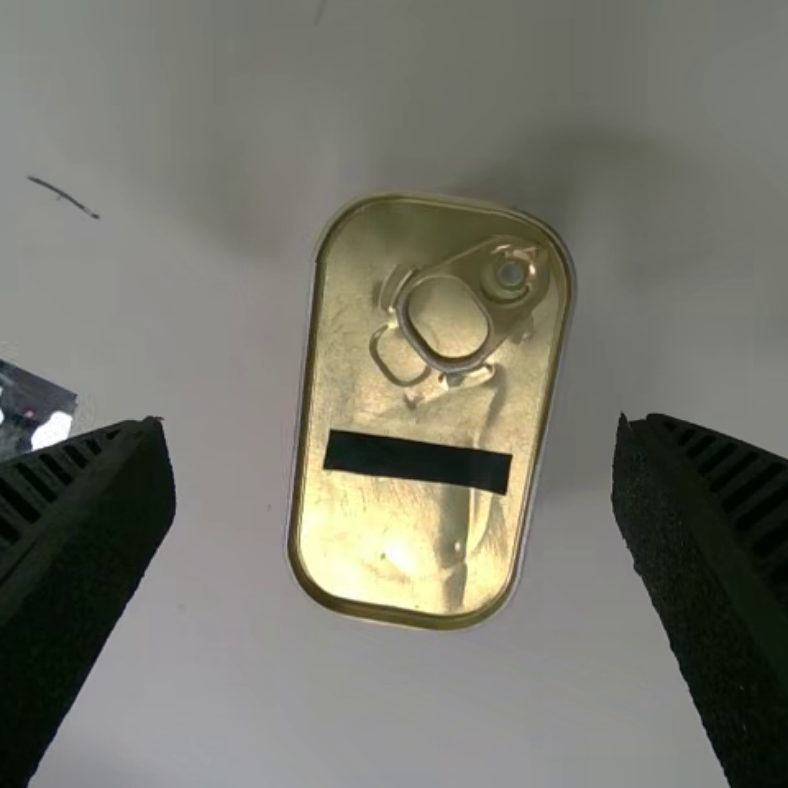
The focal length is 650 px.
Would you mind estimating how wide the gold tin is, in m? Format: JSON

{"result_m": 0.059}

How far off is the gold tin from whoever took this picture, in m? Format: JSON

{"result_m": 0.152}

Quick question, how long is the gold tin, in m? Format: JSON

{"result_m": 0.103}

